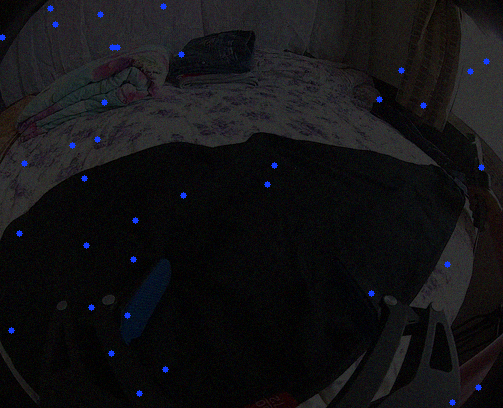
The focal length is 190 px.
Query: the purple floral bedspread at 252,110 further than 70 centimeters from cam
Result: no
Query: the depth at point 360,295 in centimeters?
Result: About 7.1 centimeters from the camera.
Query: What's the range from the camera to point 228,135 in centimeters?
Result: Maybe 25.6 centimeters.
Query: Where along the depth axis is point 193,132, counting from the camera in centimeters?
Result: It's 24.3 centimeters away.
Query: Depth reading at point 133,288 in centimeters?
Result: About 7.1 centimeters.
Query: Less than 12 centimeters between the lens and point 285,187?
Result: no
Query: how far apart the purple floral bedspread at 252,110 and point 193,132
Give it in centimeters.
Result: About 15.3 centimeters.
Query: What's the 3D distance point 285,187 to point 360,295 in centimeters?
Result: Around 12.2 centimeters, point to point.
